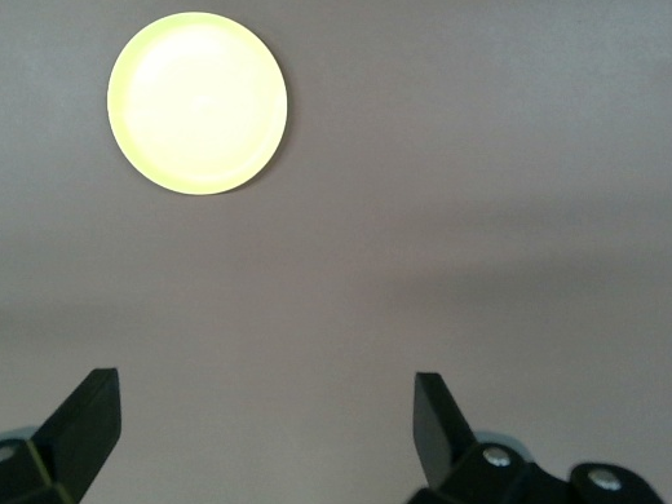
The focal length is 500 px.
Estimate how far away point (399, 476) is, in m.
0.596
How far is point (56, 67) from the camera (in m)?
0.529
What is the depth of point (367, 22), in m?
0.522
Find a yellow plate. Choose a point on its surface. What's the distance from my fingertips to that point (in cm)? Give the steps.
Where the fingertips would meet: pixel (272, 383), depth: about 16.4 cm
Yellow plate: pixel (197, 104), depth: about 53.1 cm
Forward = object depth - fingertip depth = 53.1 - 16.4 = 36.7 cm
Right of the fingertips: about -10.5 cm
Down from the fingertips: about -16.3 cm
Total distance = sqrt(forward^2 + right^2 + down^2) = sqrt(36.7^2 + (-10.5)^2 + (-16.3)^2) = 41.5 cm
